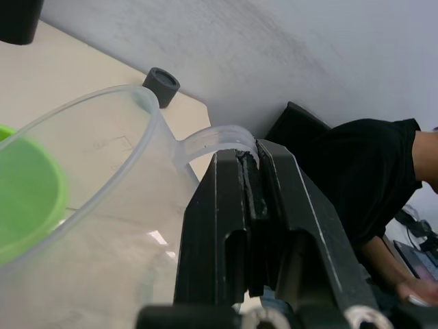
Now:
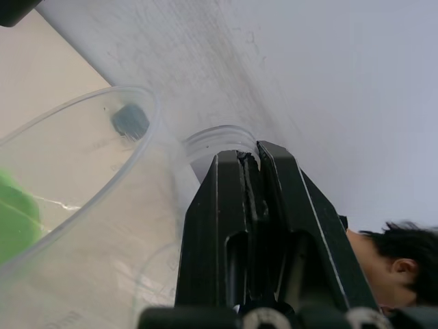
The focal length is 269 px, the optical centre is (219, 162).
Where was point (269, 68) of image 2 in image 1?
out of view
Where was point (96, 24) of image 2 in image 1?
[94, 13]
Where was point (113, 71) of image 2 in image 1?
[126, 52]
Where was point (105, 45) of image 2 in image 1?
[110, 30]
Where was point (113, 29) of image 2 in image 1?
[110, 11]
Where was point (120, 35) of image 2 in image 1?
[118, 14]
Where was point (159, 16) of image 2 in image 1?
out of view
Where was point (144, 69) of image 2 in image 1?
[151, 39]
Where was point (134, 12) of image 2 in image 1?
out of view
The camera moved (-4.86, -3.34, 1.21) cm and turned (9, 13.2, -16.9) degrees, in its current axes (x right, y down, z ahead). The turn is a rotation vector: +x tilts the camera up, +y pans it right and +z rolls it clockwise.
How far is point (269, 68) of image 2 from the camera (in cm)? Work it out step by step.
Same point in image 1: out of view, so can't triangulate
Estimated depth ≈ 57.1 cm
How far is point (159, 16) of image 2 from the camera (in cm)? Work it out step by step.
Same point in image 1: out of view, so can't triangulate
Estimated depth ≈ 51.0 cm
